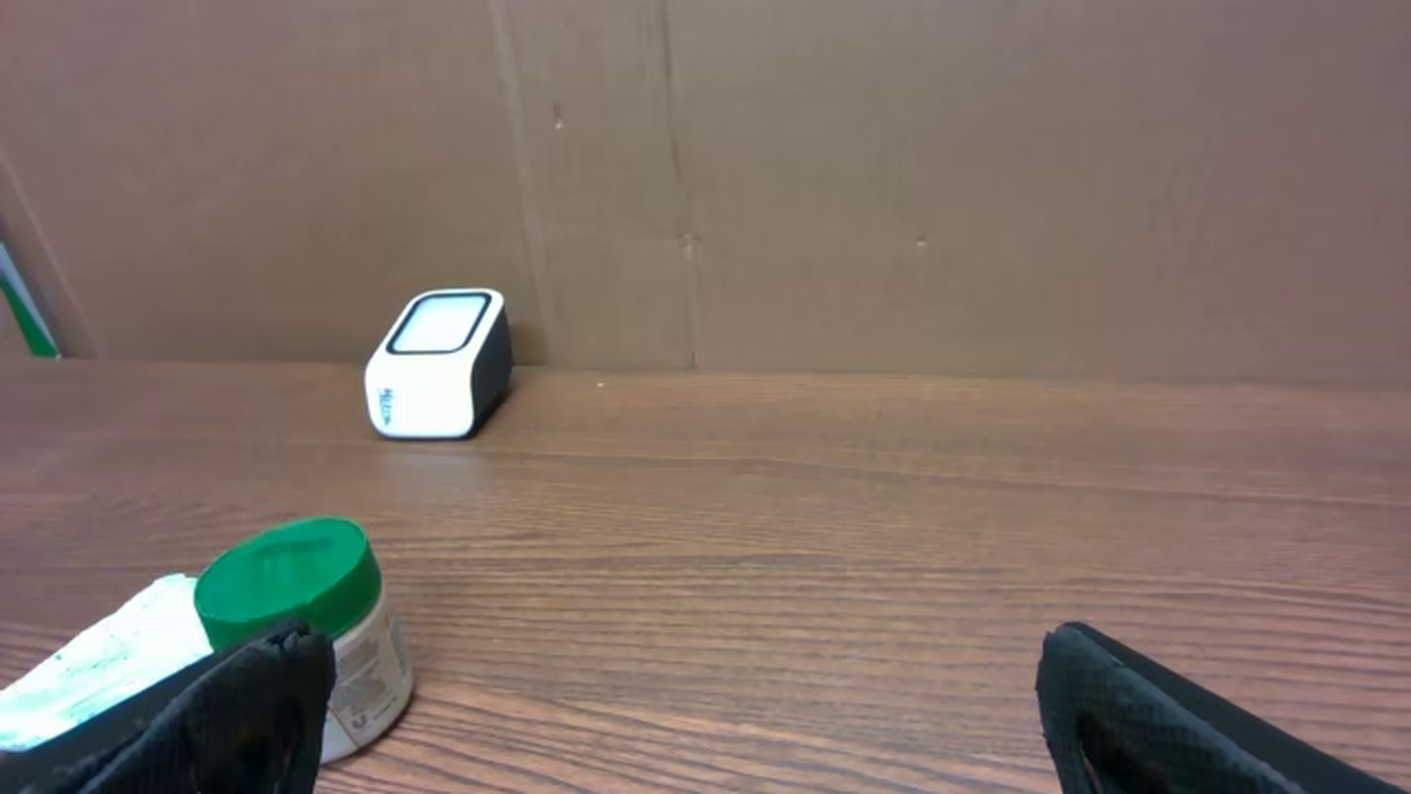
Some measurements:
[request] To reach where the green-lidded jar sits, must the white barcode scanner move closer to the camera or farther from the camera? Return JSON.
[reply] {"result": "closer"}
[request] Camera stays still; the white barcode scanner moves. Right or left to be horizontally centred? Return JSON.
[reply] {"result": "right"}
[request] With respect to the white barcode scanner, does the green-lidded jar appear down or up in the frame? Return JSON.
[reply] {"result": "down"}
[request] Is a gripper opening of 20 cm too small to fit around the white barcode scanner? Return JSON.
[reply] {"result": false}
